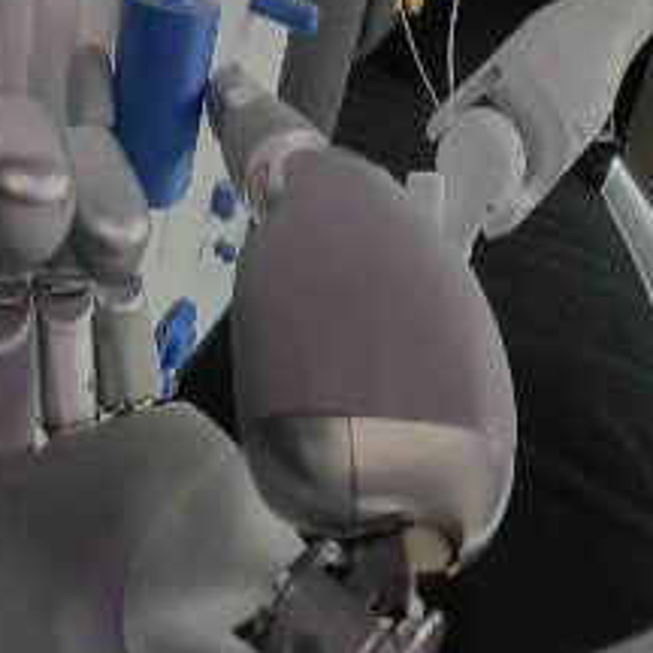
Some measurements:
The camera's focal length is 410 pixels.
### Compare the depth of pixel column 167, row 331 and pixel column 343, row 52; which is closer to the camera?
pixel column 167, row 331

### Quick one: depth of pixel column 113, row 22? In centimeters, please.
11.9

### Estimate the distance from the camera to pixel column 394, row 152. In centimeters, please.
184.6

### Tell me the distance between the camera and pixel column 403, row 152. In centimeters, please.
187.8

### Tell me the distance between the camera and pixel column 16, row 34. In centimeters, please.
8.2

### Is pixel column 515, row 300 out past 300 centimeters from the camera?
no

### If you measured straight from pixel column 515, row 300 to pixel column 394, row 152 with a ruler, what would you get? In centimeters, please.
75.7

### What distance is there between pixel column 16, row 34 and pixel column 167, row 331? In centimeters, please.
23.6

